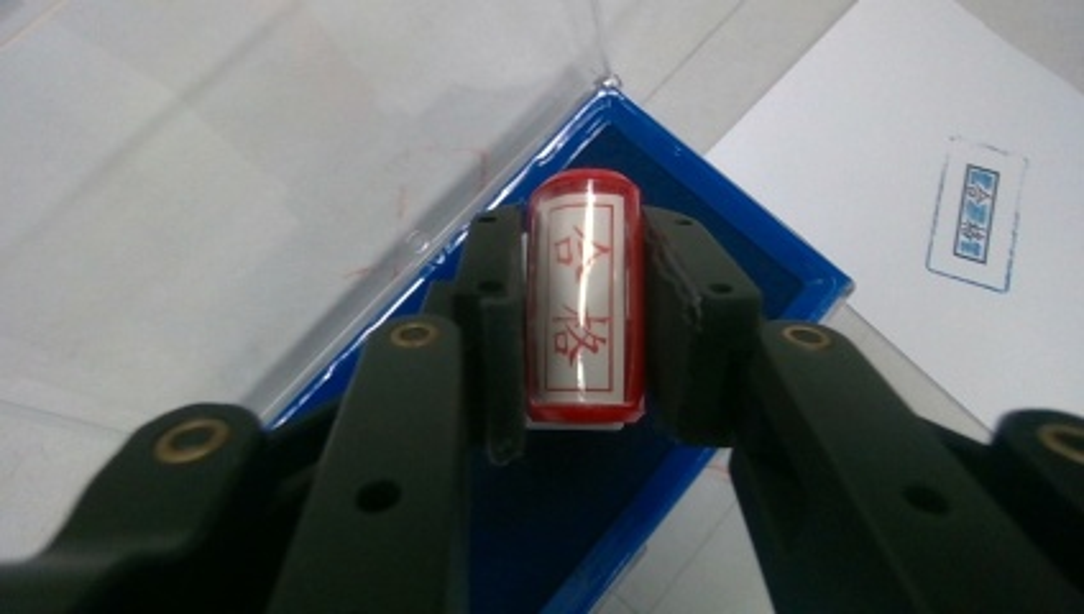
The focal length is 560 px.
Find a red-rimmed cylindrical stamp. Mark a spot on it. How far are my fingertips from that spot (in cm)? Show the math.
Where the fingertips would meet: pixel (566, 283), depth ≈ 10.8 cm
Red-rimmed cylindrical stamp: pixel (584, 244), depth ≈ 10.2 cm
Ahead = object depth − fingertip depth = 10.2 − 10.8 = -0.6 cm
Right of the fingertips ≈ 0.3 cm
Down from the fingertips ≈ -0.7 cm
Distance = √(ahead² + right² + down²) = √((-0.6)² + 0.3² + (-0.7)²) = 1.0 cm
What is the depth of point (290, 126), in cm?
16.1
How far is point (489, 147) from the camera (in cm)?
16.2
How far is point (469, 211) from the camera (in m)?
0.142
